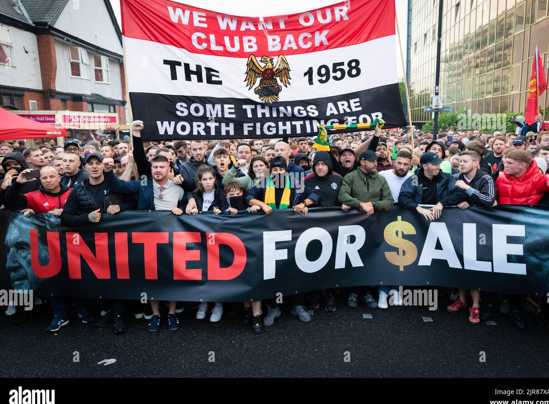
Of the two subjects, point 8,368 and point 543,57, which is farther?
point 543,57

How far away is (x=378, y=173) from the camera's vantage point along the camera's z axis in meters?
5.37

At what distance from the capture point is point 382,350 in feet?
13.3

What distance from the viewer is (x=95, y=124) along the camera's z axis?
17876 mm

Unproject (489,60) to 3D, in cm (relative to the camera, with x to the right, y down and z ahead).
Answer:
(1520, -1000, 2804)

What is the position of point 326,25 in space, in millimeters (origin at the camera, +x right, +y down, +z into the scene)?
(709, -2395, 5424)

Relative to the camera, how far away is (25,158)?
6741mm

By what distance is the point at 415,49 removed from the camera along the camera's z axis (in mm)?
53650

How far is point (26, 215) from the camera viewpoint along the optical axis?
483 cm

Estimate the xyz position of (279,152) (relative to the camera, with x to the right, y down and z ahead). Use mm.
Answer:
(73, -693, 5550)

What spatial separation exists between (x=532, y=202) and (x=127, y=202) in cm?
496

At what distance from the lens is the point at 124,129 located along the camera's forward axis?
1921 cm

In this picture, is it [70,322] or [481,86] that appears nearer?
[70,322]

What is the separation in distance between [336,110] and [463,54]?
111 ft

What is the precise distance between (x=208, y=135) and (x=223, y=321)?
7.59 feet

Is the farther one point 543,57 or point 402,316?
point 543,57

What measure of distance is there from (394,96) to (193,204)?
3.04m

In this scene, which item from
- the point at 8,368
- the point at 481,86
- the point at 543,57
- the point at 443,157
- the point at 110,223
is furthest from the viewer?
the point at 481,86

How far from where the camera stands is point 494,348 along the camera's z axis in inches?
161

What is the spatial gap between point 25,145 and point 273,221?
1465 centimetres

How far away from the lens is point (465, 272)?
469 centimetres

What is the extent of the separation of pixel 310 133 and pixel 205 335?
9.25ft

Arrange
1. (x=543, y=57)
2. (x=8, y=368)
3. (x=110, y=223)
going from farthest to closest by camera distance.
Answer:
(x=543, y=57), (x=110, y=223), (x=8, y=368)
